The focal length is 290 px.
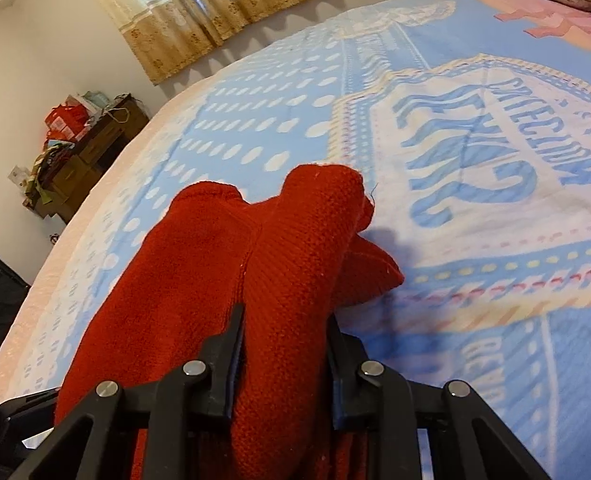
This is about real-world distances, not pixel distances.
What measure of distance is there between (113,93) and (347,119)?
8.887ft

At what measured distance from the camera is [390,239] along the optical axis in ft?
0.59

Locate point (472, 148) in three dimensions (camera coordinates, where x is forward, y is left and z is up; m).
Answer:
(0.186, -0.135, 0.069)

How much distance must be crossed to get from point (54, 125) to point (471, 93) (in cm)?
272.6

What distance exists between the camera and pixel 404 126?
0.24 metres

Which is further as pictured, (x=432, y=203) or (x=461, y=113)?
(x=461, y=113)

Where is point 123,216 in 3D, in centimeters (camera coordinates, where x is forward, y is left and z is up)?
(46.8, 31.3, 4.2)

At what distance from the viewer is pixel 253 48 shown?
5.706 feet

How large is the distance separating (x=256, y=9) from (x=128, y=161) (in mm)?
1465

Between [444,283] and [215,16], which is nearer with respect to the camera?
[444,283]

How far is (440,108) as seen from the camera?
0.23 m

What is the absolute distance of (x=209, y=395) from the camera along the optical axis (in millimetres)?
68

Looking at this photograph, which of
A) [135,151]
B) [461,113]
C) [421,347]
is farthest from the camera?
[135,151]

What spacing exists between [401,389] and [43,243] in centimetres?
255.9

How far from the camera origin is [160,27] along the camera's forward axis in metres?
1.54

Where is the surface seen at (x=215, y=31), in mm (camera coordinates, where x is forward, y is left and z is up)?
(1573, 528, 1422)

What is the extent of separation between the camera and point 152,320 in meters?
0.14

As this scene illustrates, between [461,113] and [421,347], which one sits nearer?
[421,347]

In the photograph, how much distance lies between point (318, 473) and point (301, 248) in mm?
73

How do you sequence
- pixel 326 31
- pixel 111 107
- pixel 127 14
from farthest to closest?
1. pixel 111 107
2. pixel 127 14
3. pixel 326 31

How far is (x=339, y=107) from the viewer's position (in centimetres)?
32.0

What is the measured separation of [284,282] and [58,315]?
0.51 m

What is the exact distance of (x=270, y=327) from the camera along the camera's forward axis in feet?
0.28
